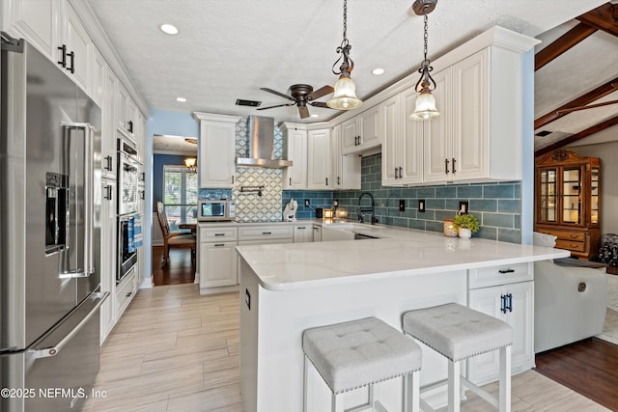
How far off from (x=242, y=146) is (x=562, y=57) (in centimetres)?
411

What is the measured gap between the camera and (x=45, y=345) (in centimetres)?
120

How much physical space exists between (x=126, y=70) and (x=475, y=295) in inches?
140

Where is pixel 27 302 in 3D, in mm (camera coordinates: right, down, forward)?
(-1072, 368, 1111)

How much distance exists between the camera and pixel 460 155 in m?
2.30

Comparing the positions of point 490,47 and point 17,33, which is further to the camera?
point 490,47

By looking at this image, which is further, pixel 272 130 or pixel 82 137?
pixel 272 130

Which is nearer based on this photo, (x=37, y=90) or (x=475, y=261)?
(x=37, y=90)

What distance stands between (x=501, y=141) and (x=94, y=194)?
2.72 m

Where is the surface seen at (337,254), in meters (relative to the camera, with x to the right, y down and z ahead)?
(0.17, 0.29, 1.73)

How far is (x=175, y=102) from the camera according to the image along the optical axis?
3.89 metres

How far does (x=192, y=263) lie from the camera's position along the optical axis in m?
5.75

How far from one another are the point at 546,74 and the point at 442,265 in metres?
3.60

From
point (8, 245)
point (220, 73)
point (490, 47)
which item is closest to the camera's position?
point (8, 245)

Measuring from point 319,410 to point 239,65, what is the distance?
9.15 feet

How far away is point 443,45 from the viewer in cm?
237

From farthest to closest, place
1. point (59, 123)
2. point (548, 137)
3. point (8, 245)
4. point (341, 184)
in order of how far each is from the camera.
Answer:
point (548, 137)
point (341, 184)
point (59, 123)
point (8, 245)

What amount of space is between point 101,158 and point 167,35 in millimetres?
1076

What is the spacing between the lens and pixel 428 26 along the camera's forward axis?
2.11 meters

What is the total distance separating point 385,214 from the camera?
3797 mm

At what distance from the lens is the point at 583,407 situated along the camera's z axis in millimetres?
1754

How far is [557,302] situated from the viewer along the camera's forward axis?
231cm

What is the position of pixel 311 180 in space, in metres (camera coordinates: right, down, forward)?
(0.04, -0.40, 4.67)
